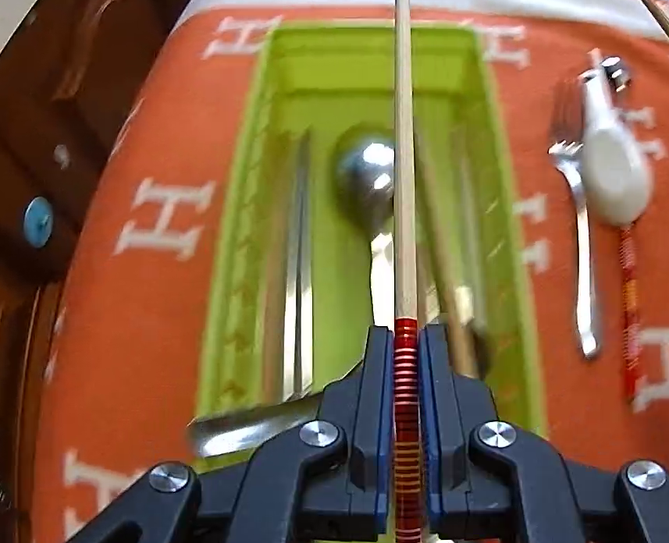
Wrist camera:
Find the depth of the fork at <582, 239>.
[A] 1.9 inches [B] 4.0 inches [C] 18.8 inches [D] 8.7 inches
D
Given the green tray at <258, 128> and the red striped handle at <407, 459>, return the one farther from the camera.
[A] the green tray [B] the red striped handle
A
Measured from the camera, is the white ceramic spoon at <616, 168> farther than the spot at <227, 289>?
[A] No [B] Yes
B
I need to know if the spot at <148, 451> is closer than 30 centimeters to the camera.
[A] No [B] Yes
B
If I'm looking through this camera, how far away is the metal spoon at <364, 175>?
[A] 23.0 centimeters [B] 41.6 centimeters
A
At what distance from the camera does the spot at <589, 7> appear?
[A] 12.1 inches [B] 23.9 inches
A
